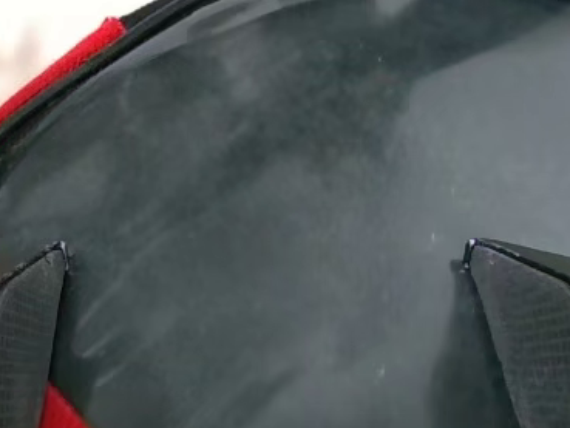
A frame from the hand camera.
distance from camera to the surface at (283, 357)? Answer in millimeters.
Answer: 98
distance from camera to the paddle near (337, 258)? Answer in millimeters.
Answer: 108
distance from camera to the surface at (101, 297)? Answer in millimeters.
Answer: 96
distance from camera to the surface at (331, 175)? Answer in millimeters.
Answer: 115
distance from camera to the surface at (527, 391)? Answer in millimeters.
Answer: 89
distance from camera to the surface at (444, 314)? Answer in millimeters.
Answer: 107
